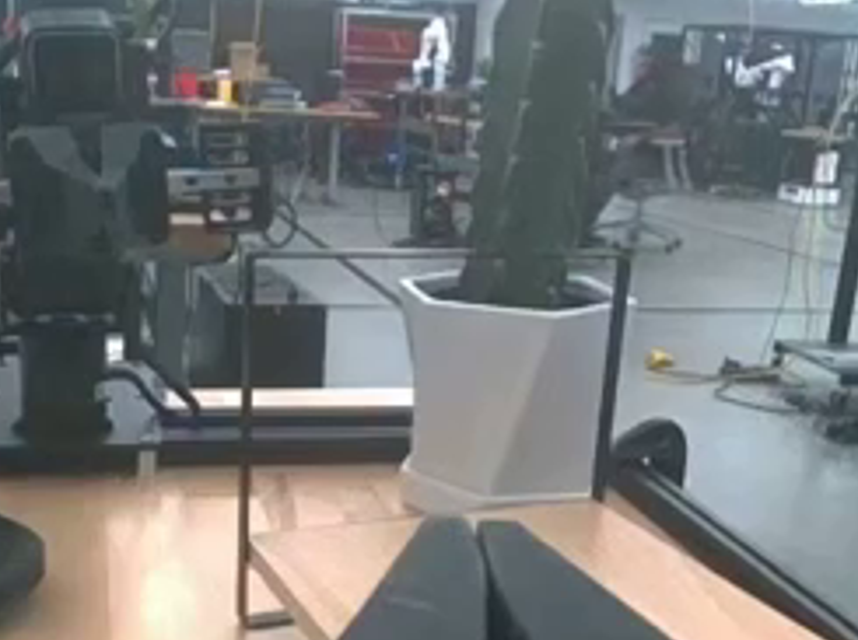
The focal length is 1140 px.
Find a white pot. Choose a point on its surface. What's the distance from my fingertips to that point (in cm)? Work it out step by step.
Where the fingertips would meet: at (478, 602), depth ≈ 10.9 cm
White pot: at (509, 365), depth ≈ 65.3 cm
Ahead = object depth - fingertip depth = 65.3 - 10.9 = 54.4 cm
Right of the fingertips ≈ 7.0 cm
Down from the fingertips ≈ -4.4 cm
Distance = sqrt(ahead^2 + right^2 + down^2) = sqrt(54.4^2 + 7.0^2 + (-4.4)^2) = 55.0 cm
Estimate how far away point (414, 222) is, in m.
4.950
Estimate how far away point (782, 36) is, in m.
4.924
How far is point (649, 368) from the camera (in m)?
4.642
